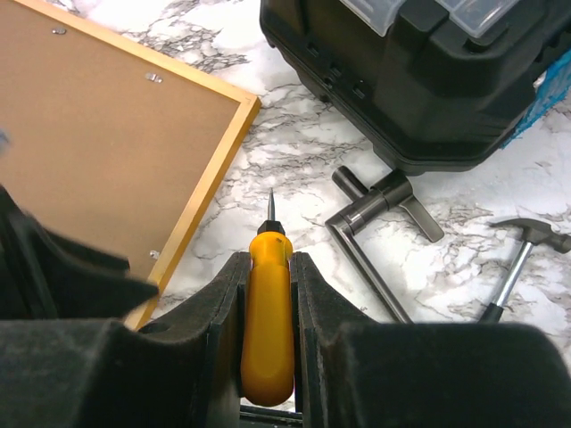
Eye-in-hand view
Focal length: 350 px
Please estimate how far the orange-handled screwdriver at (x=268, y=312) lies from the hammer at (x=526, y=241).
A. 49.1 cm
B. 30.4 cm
B. 30.4 cm
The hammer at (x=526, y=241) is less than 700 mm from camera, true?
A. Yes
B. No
A. Yes
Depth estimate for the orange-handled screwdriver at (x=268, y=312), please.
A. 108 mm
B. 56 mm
A. 108 mm
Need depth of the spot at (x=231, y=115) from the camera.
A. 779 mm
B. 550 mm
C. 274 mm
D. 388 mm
D. 388 mm
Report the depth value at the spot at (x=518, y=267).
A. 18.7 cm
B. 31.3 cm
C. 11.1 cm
B. 31.3 cm
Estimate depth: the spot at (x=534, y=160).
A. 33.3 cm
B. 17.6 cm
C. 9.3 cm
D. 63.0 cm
A. 33.3 cm
